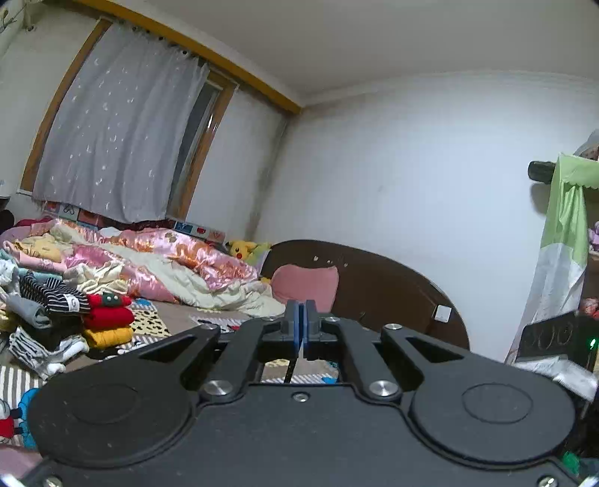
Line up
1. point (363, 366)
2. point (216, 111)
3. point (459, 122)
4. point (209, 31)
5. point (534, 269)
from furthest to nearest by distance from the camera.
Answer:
1. point (216, 111)
2. point (209, 31)
3. point (459, 122)
4. point (534, 269)
5. point (363, 366)

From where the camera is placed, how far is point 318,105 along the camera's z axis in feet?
8.525

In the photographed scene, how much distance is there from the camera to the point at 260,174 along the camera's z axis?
2.827m

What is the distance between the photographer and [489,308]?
1.230 meters

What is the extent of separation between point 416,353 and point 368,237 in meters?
1.873

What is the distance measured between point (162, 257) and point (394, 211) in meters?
1.484

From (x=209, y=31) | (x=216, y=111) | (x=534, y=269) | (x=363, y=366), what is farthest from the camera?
(x=216, y=111)

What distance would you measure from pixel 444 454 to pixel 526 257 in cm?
161.3

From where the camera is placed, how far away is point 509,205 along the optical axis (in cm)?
125.4

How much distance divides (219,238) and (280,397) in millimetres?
2629

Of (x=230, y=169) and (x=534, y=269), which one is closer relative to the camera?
(x=534, y=269)

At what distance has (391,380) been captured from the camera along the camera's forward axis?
6.4cm

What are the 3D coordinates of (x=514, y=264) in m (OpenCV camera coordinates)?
(1.152, 0.125, 1.183)

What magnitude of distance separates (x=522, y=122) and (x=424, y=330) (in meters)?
1.428

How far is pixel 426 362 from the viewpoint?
7.0cm

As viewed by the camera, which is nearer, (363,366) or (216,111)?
(363,366)

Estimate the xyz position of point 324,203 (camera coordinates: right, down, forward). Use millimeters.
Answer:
(194, -310, 2254)

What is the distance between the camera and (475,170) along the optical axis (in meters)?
1.436

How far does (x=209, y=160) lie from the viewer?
2.435 m

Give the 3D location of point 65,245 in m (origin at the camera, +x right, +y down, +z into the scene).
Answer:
(-1.248, 0.020, 1.092)

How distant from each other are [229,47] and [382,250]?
220.1 centimetres

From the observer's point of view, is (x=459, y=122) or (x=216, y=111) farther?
(x=216, y=111)

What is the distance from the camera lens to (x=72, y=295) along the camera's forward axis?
53.9 cm
